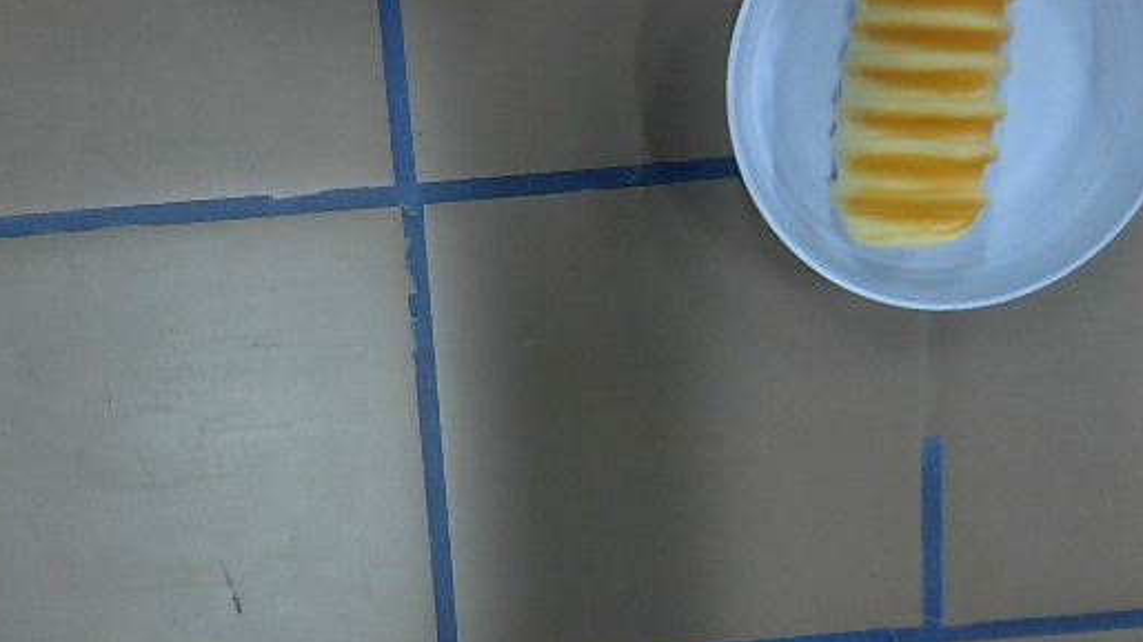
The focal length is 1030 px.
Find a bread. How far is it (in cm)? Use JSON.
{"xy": [926, 63], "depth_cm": 42.1}
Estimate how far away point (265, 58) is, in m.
0.47
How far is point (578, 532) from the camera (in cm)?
50.4
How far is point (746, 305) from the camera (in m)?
0.48
